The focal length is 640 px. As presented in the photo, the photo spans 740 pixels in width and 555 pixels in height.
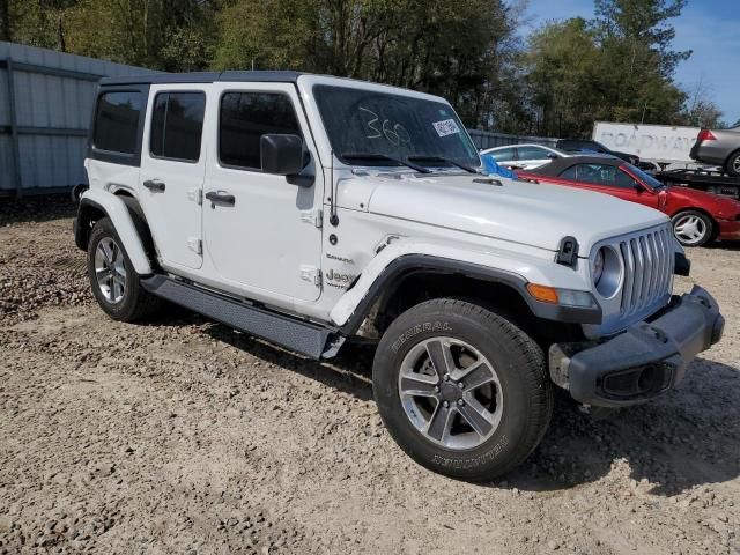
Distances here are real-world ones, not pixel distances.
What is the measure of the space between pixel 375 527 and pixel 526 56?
43.2 metres

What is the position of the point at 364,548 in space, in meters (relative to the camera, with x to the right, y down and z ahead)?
(-0.02, 1.15, 2.74)

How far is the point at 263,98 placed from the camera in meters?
4.03

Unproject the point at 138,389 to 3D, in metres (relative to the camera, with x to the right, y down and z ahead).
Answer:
(-1.50, 0.72, 4.17)

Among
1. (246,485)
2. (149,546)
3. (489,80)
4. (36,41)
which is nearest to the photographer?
(149,546)

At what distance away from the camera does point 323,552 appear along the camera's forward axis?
271cm

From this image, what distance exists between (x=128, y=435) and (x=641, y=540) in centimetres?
265

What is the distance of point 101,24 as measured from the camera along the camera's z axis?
21.9 meters

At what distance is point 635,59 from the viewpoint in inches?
1726

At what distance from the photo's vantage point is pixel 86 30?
22.1m

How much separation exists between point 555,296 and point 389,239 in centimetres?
99

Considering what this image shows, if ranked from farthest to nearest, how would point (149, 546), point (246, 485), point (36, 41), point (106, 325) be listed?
point (36, 41) → point (106, 325) → point (246, 485) → point (149, 546)

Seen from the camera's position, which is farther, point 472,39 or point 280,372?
point 472,39

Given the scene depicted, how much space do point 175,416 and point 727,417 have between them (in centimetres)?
348

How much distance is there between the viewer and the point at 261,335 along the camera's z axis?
13.2 ft

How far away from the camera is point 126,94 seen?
512 cm

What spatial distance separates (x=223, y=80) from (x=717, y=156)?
12804 millimetres

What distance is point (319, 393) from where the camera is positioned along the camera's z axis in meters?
4.19

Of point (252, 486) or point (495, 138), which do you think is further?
point (495, 138)

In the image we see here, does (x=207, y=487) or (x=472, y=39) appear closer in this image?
(x=207, y=487)

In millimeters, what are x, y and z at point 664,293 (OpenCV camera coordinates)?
(1718, 91, 3762)

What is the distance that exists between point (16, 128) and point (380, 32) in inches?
701

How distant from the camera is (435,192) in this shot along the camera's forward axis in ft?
11.1
